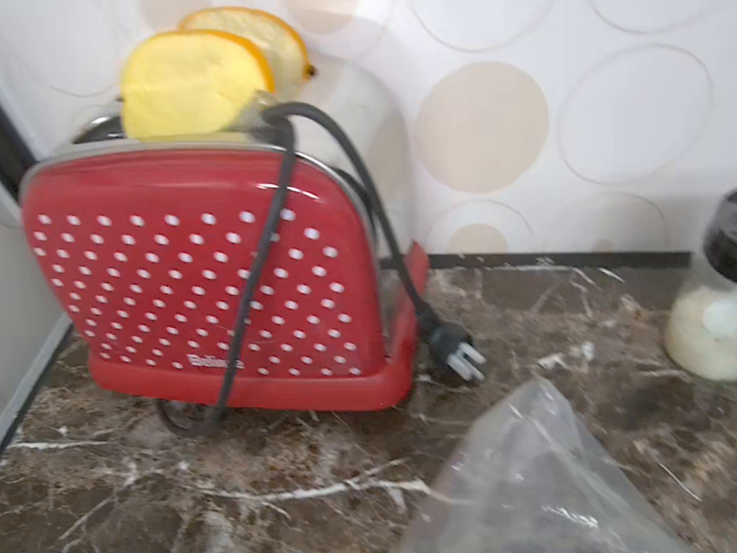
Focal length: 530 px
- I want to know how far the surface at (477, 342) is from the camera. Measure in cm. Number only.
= 42.8
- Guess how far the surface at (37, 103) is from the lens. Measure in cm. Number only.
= 49.0
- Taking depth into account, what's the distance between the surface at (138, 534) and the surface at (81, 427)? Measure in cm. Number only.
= 12.0
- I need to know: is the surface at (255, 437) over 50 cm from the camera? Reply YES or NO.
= NO
